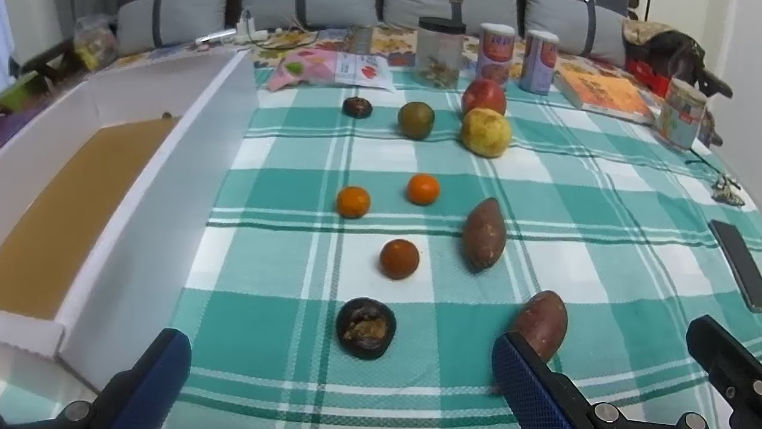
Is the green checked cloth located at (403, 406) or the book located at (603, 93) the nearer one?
The green checked cloth.
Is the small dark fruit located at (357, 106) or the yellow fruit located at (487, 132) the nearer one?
The yellow fruit.
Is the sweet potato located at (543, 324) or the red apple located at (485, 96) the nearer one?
The sweet potato.
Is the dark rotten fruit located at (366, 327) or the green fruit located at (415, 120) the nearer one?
The dark rotten fruit.
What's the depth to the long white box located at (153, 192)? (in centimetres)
About 23.9cm.
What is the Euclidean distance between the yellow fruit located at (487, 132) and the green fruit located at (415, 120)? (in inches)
About 3.6in.
